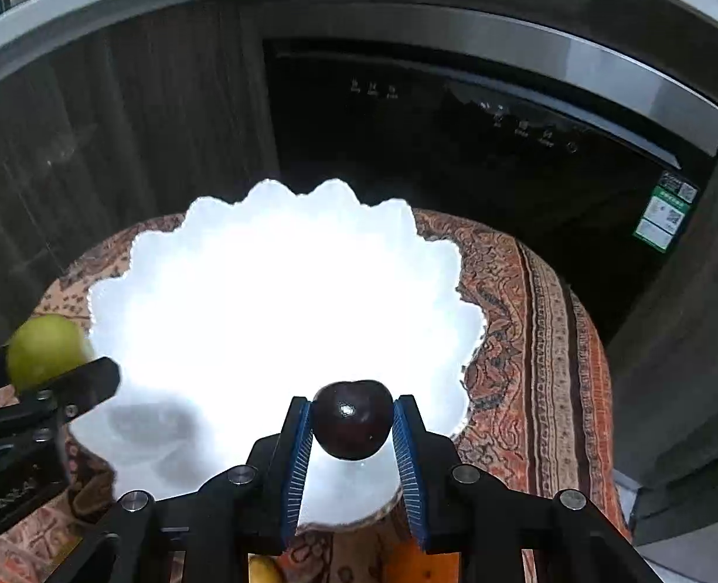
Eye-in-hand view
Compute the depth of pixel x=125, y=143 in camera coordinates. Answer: approx. 0.39 m
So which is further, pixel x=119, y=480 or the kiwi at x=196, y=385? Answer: not found
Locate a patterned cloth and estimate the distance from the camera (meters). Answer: x=535, y=329, 0.28 m
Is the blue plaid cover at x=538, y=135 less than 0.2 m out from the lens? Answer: not in the image
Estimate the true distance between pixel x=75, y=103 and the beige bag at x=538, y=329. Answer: beige bag not found
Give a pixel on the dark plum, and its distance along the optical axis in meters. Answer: x=351, y=420, 0.11 m
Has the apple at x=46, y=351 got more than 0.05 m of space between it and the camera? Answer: yes
